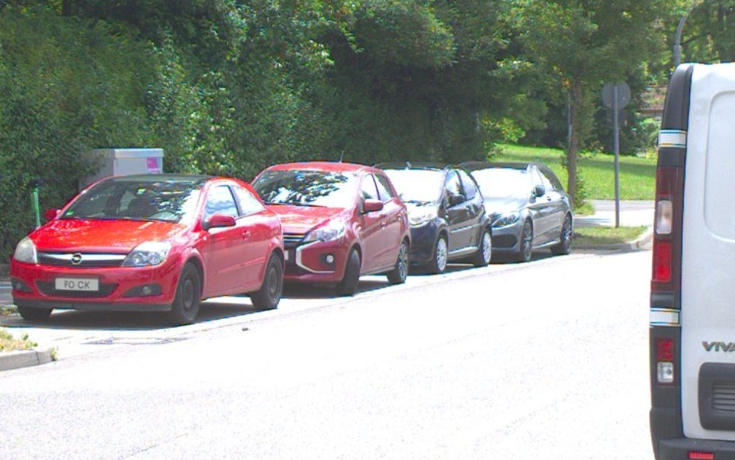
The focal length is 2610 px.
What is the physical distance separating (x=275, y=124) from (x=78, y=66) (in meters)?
6.41

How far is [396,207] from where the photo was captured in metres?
30.5

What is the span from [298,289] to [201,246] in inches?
116

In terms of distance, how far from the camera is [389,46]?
4461cm

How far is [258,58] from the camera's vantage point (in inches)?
1522

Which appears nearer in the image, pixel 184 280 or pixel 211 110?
pixel 184 280

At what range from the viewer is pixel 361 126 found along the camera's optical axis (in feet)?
141

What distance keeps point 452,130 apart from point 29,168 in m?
18.4

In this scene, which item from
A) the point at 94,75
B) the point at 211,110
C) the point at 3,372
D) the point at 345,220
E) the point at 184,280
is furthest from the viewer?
the point at 211,110

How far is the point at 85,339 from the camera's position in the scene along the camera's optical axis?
75.4ft

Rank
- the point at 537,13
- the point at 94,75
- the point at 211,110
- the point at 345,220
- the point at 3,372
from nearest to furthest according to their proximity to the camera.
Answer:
the point at 3,372
the point at 345,220
the point at 94,75
the point at 211,110
the point at 537,13

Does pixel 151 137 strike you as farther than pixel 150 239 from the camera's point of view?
Yes

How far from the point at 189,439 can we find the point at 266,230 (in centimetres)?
1216

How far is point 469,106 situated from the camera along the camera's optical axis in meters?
49.4

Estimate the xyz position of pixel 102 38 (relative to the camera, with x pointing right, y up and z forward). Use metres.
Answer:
(-3.53, 2.54, 34.76)

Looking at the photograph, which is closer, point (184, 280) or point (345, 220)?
point (184, 280)

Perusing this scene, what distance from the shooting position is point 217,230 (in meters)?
25.1

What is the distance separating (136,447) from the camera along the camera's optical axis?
13.9m

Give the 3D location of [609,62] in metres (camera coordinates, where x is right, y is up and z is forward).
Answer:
(4.09, 2.82, 44.24)

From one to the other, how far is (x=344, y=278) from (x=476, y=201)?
5.96 meters

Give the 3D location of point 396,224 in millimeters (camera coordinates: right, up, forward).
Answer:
(336, 67, 30888)

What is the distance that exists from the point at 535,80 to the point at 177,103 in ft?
46.2

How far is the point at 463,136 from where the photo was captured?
49031 millimetres
